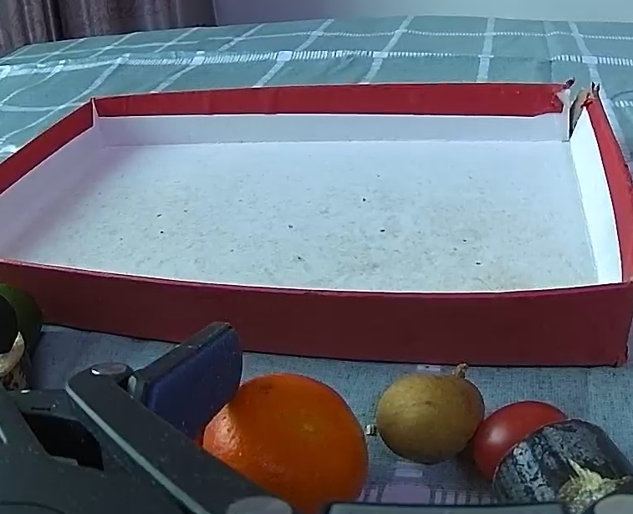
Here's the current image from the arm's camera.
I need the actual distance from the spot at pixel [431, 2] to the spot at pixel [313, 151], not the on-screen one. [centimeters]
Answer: 93 cm
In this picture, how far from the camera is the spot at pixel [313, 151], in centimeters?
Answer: 36 cm
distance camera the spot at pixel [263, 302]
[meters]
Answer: 0.21 m
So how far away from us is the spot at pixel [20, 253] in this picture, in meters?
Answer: 0.31 m
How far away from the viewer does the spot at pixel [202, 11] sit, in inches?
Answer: 56 in
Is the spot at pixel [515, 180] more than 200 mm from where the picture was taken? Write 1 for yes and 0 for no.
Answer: 1
